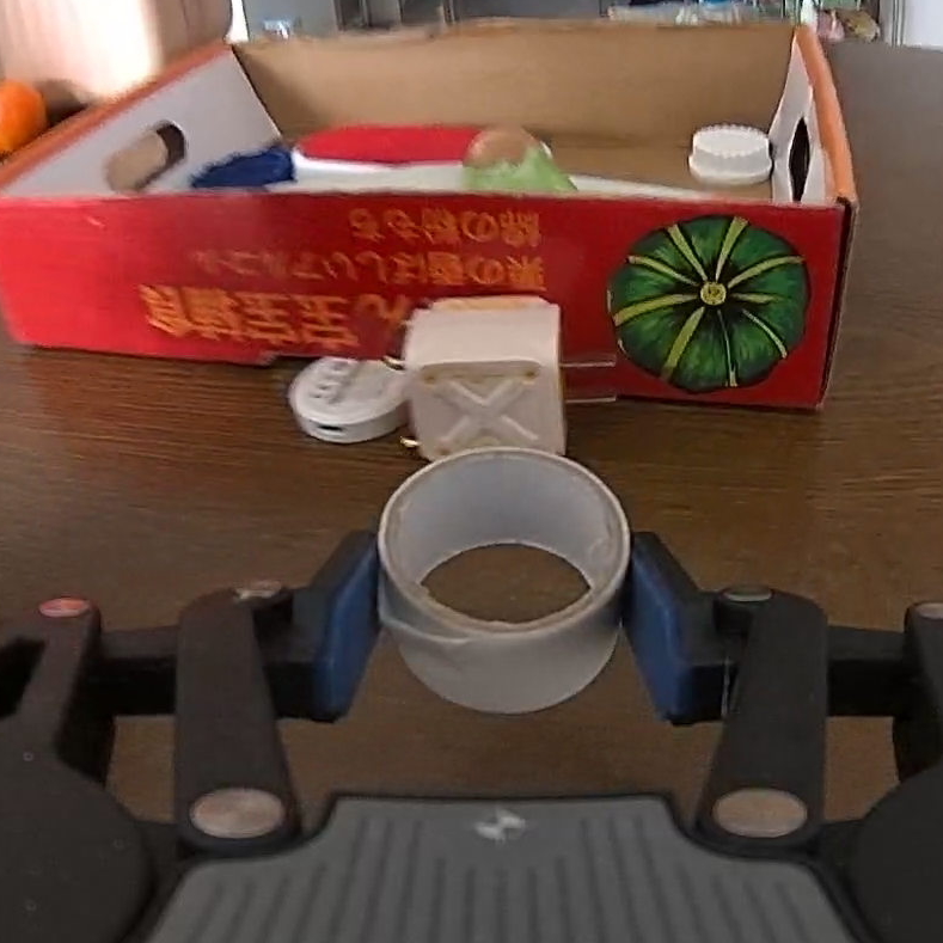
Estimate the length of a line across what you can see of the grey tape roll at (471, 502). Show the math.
Physical span ≈ 4.2 cm
Opposite edges: (504, 449), (504, 712)
Apparent span = 712 - 449 = 263 px
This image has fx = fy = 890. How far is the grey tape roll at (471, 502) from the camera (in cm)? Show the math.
Depth = focal length * physical span / apparent span = 890 * 4.2 / 263 = 14.2 cm
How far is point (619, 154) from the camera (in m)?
0.45
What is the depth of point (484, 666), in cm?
12.1
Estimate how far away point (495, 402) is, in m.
0.25
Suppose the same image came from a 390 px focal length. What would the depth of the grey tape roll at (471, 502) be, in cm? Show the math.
Depth = focal length * physical span / apparent span = 390 * 4.2 / 263 = 6.2 cm
